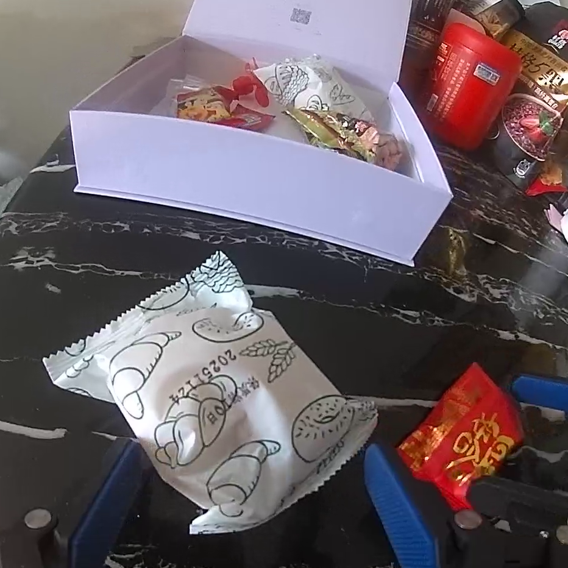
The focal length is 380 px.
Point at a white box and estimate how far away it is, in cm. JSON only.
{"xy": [237, 173], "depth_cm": 19.0}
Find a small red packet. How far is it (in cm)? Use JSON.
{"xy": [474, 427], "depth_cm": 14.5}
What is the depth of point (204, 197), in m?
0.207
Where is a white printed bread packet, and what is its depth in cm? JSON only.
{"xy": [234, 416], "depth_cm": 11.3}
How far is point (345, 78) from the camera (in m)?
0.304
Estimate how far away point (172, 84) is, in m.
0.278
